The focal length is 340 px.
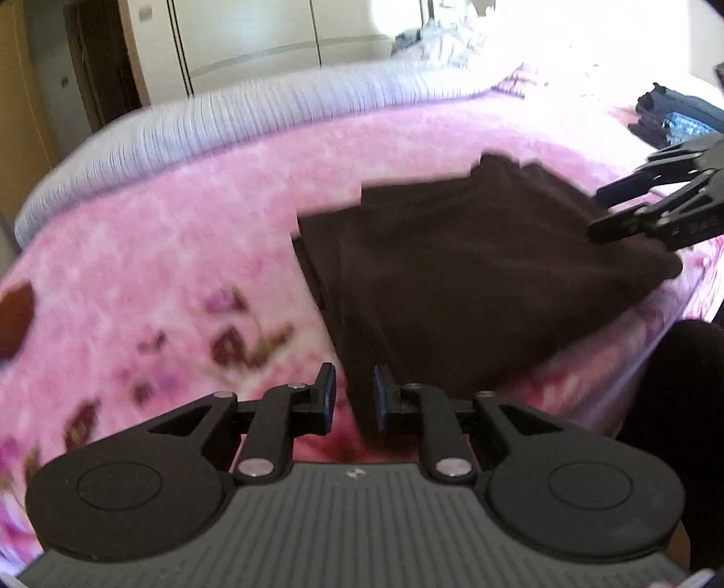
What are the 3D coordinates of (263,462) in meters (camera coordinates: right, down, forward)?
(-0.019, 0.034, 0.061)

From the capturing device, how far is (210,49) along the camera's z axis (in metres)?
1.566

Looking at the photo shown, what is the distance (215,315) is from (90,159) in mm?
691

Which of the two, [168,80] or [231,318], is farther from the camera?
[168,80]

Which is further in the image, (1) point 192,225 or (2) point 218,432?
(1) point 192,225

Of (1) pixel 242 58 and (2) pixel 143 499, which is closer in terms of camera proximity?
(2) pixel 143 499

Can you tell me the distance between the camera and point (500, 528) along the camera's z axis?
42mm

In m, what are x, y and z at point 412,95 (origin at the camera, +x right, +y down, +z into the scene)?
(0.151, -0.565, 0.819)

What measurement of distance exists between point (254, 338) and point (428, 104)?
0.874m

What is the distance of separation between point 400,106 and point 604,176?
0.594 m

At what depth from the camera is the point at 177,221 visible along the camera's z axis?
0.462 m

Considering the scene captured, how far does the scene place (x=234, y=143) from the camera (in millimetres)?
706

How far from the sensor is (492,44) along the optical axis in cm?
85.7

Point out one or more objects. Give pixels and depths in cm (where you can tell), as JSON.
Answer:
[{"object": "pink rose-print bedspread", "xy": [181, 235], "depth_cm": 42.3}, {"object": "dark brown folded garment", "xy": [475, 272]}]

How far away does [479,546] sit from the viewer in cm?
3.9

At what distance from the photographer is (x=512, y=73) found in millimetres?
888

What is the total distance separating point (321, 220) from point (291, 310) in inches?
4.16

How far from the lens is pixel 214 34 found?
151.1cm
